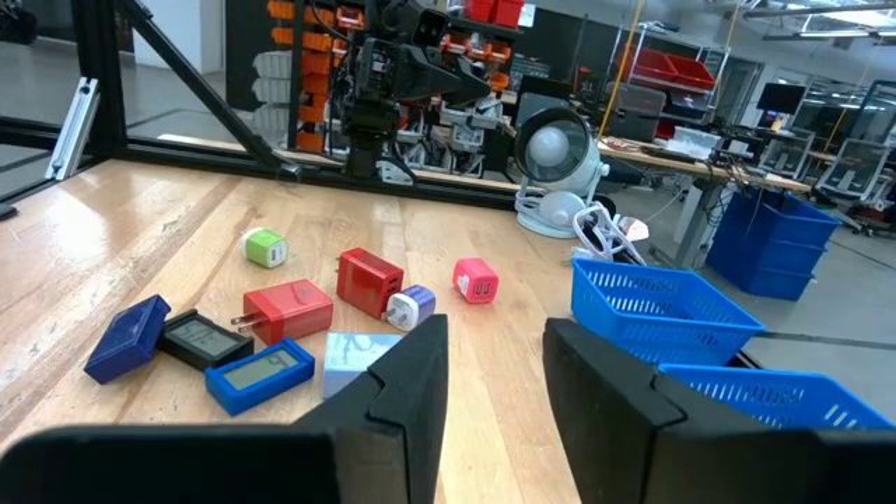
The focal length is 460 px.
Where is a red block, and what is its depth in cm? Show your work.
Pixel: (286, 308)
Opposite edges: (244, 321), (332, 301)
Apparent size = sqrt((332 - 244)**2 + (321 - 301)**2) = 90 px
Real size ~ 6.8 cm
Depth = focal length * real size / apparent size = 460 * 6.8 / 90 = 34.8 cm
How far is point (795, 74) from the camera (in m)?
4.404
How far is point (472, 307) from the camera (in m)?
0.461
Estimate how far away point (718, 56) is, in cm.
424.9
